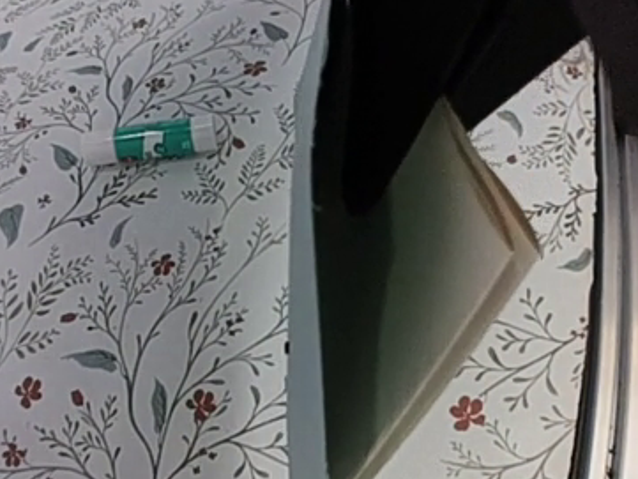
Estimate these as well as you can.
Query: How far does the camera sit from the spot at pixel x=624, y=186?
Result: 14.6 inches
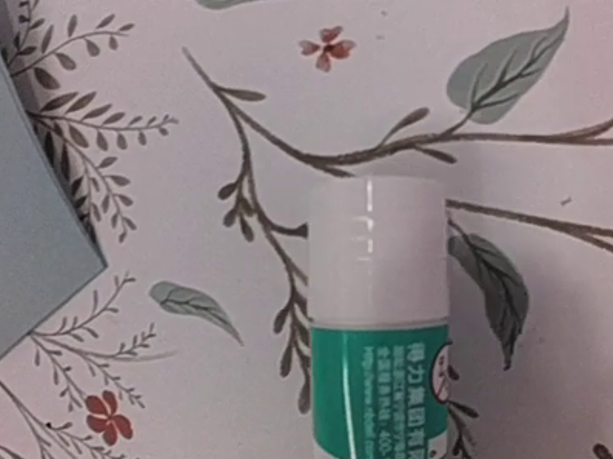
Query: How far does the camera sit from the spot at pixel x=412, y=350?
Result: 3.0 inches
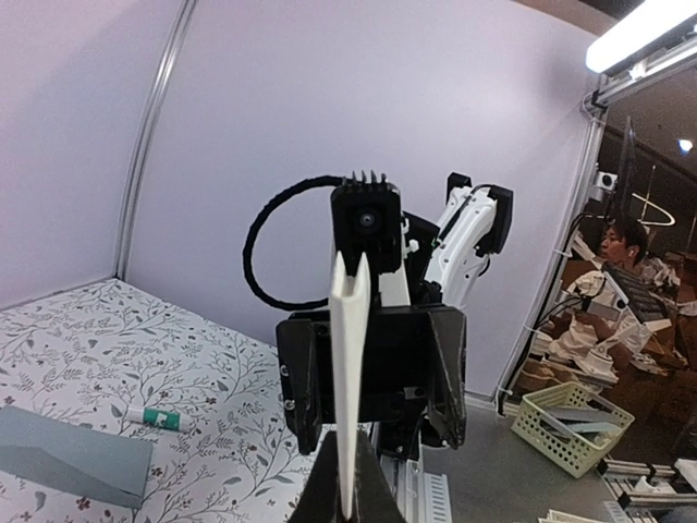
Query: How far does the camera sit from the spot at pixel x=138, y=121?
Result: 31.4 inches
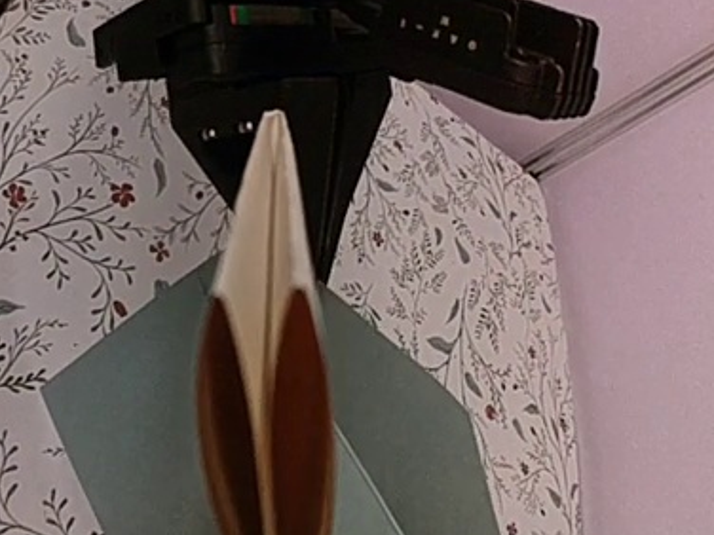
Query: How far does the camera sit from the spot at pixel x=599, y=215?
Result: 33.2 inches
